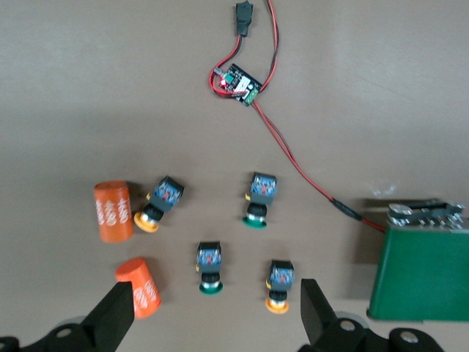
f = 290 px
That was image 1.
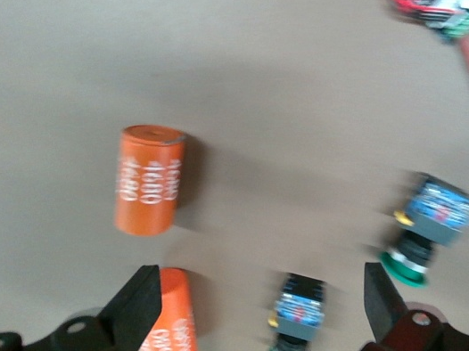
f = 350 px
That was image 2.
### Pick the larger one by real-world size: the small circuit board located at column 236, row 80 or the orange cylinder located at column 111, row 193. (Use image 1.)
The orange cylinder

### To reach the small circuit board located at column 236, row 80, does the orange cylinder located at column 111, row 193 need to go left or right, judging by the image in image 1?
Right

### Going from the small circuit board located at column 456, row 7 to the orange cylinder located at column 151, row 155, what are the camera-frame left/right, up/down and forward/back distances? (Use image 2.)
Left by 21.1 cm, down by 9.8 cm and forward by 3.3 cm

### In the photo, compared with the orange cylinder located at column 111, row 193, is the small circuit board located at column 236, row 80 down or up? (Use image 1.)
Up

